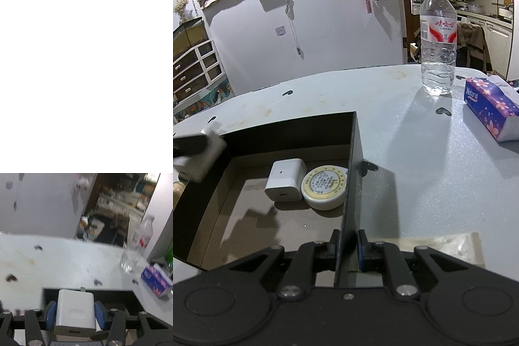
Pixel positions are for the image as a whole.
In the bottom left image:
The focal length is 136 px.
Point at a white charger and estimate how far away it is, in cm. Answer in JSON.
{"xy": [76, 310], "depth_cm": 12.9}
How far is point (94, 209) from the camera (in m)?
1.131
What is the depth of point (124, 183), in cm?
251.6
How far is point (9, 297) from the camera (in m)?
0.260
